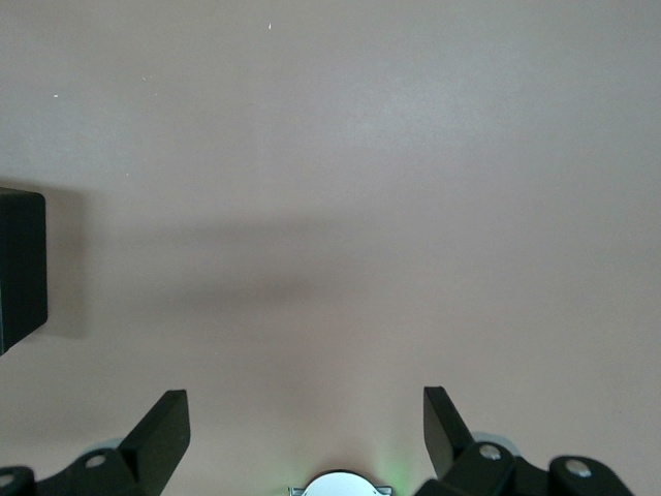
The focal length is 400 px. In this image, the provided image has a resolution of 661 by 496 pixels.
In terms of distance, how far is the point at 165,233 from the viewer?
62.9 cm

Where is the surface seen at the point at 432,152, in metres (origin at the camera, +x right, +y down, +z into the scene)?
(0.146, -0.143, 0.588)

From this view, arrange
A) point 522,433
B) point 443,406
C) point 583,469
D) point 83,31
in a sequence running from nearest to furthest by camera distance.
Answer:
1. point 583,469
2. point 443,406
3. point 83,31
4. point 522,433

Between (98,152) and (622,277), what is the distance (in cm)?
83.1

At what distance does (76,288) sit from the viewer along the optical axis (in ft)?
2.143

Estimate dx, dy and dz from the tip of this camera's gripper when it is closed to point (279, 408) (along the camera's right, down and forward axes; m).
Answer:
(-0.082, 0.214, 0.522)

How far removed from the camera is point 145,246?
0.634 metres

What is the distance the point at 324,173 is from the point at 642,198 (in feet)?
1.562

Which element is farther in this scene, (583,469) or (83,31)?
(83,31)

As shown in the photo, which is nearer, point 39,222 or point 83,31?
point 83,31

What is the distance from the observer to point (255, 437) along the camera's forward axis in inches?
27.56

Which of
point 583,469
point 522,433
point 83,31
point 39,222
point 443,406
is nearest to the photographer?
point 583,469

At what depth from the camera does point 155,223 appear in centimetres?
62.6

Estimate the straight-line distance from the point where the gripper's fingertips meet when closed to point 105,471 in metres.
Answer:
0.080

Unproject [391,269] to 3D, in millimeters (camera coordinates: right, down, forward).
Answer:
(92, 31, 627)

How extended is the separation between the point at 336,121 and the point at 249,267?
26.0cm

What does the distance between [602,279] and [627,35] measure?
349mm

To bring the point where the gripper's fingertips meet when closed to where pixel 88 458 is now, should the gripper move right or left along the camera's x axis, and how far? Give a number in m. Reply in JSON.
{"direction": "left", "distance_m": 0.053}

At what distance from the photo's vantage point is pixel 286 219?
0.617 m

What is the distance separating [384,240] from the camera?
2.028 feet

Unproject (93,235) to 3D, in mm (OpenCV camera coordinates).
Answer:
(-383, -23, 633)

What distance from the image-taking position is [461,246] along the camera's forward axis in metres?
0.616

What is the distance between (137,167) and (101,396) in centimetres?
40.6

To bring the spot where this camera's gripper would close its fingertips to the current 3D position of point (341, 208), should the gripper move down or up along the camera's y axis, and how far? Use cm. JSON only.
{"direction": "up", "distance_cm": 12.3}

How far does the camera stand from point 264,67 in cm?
57.1

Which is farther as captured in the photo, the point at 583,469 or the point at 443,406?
the point at 443,406

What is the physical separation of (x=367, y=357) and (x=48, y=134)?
607 millimetres
